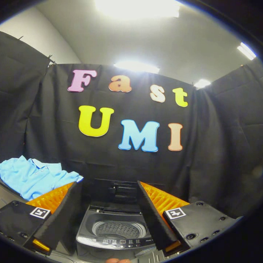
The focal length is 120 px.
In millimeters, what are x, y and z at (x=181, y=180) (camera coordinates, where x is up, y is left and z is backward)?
(-578, -554, -1097)

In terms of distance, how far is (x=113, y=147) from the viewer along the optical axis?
1043 millimetres

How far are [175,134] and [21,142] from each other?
143.8 centimetres

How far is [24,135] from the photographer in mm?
731

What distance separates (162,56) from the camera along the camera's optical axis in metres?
2.158

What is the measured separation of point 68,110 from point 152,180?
1.096 m

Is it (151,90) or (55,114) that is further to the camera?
(151,90)

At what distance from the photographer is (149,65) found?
2553 millimetres

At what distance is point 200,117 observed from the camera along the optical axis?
3.964 feet

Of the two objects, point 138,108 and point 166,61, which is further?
point 166,61

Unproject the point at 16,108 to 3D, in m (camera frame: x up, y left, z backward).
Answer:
(0.242, 0.920, -0.617)

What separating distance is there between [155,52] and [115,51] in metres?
0.886

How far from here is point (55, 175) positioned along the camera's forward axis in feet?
1.202

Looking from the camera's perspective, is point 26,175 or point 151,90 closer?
point 26,175

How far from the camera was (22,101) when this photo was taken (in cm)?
67.5

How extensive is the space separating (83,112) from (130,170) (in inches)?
29.30

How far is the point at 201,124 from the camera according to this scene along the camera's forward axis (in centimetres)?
116.9
